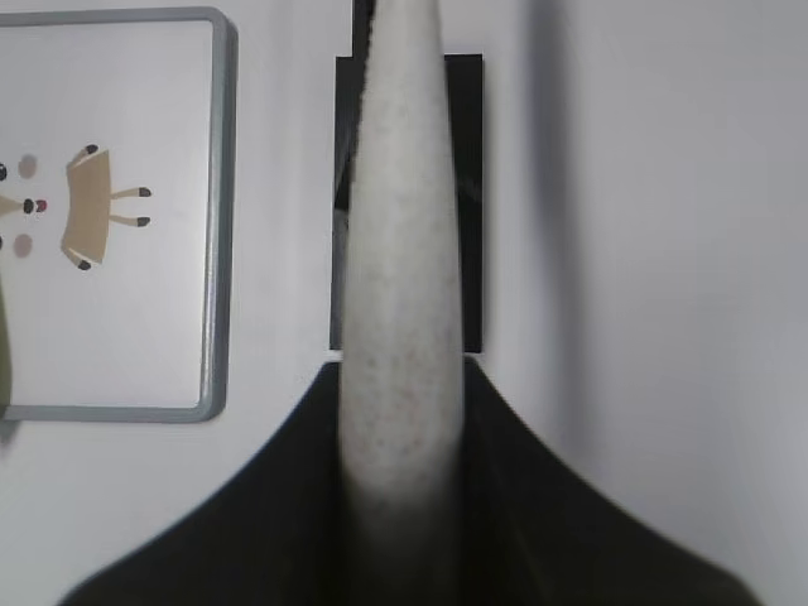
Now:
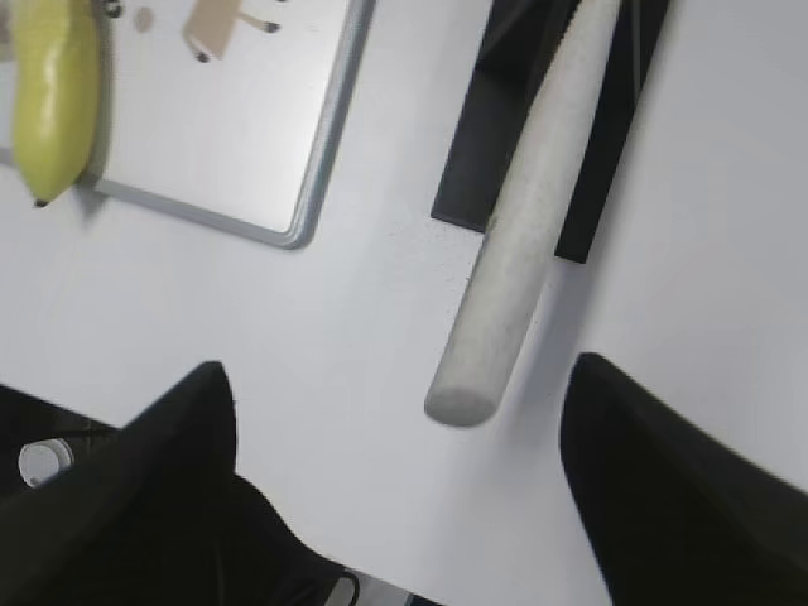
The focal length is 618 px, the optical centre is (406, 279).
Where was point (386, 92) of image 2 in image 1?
[263, 252]
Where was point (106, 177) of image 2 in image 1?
[13, 404]
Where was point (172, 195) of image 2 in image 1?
[81, 401]
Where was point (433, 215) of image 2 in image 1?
[332, 348]
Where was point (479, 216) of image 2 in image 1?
hidden
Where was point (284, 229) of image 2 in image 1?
[195, 404]
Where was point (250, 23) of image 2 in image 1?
[122, 222]
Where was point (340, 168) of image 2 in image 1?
[237, 331]
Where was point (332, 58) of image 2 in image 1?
[205, 236]
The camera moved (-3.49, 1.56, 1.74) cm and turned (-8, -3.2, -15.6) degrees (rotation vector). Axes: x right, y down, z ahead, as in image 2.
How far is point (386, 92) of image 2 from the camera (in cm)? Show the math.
Same point in image 1: (263, 252)
Lens distortion: small
Corrected for the turn = (263, 252) rotated by (8, 3.2, 15.6) degrees = (320, 133)
Shift in x = 320 − 386 = -66 px
Pixels from centre = 320 − 406 = -86 px
Depth = (focal length × move right − pixels from centre × move ahead) ÷ shift = (618 × (-3.49) − (-86) × 1.74) ÷ (-66) = (-2156.82 − (-149.64)) ÷ (-66) = -2007.18 ÷ (-66) = 30.4 cm
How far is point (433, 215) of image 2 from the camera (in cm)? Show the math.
Same point in image 1: (332, 348)
Lens distortion: small
Corrected for the turn = (332, 348) rotated by (8, 3.2, 15.6) degrees = (363, 245)
Shift in x = 363 − 433 = -70 px
Pixels from centre = 363 − 406 = -43 px
Depth = (focal length × move right − pixels from centre × move ahead) ÷ shift = (618 × (-3.49) − (-43) × 1.74) ÷ (-70) = (-2156.82 − (-74.82)) ÷ (-70) = -2082 ÷ (-70) = 29.7 cm
